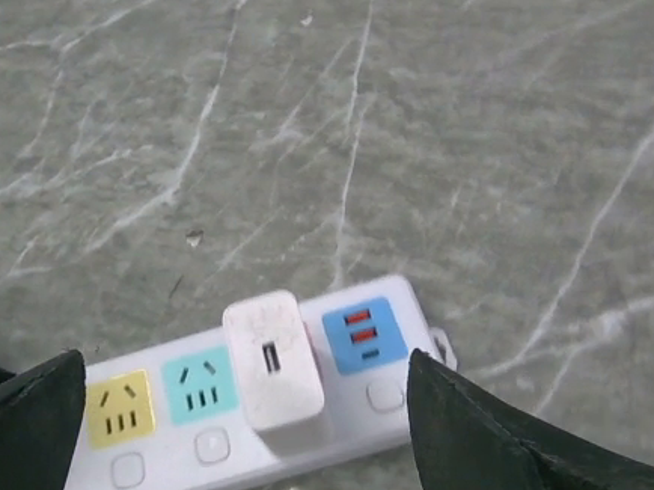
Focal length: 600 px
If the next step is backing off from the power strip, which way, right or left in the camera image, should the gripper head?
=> Right.
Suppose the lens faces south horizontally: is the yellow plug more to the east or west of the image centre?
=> East.
